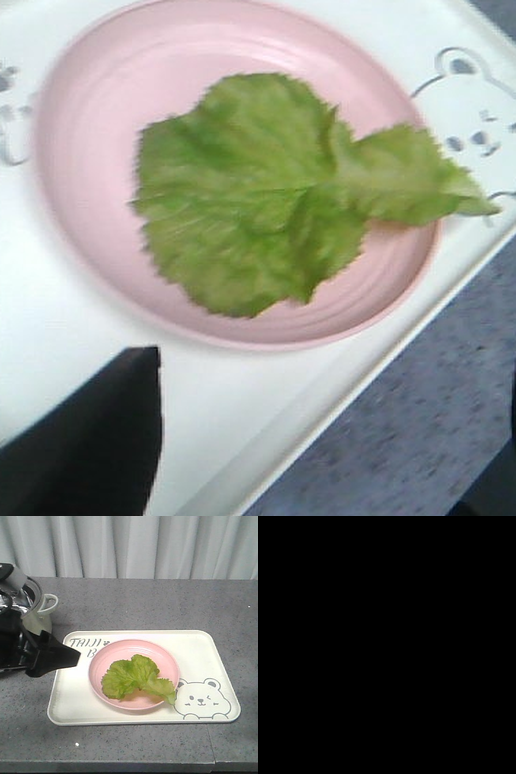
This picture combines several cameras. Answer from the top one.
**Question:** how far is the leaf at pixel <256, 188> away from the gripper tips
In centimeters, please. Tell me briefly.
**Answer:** 20.8 cm.

